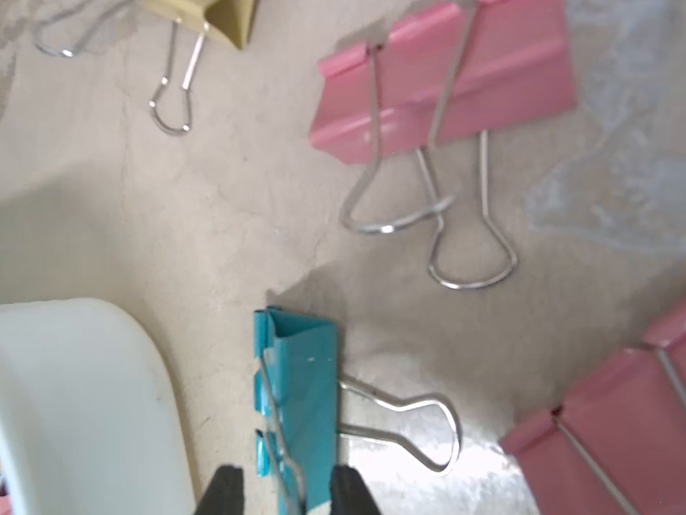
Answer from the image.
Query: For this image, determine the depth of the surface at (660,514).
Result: 3.4 inches.
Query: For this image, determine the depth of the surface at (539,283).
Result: 4.2 inches.
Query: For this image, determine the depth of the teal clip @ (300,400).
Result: 4.6 inches.
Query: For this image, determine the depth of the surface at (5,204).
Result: 8.1 inches.
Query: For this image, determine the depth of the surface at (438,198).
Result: 4.4 inches.
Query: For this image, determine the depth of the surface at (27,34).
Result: 7.0 inches.
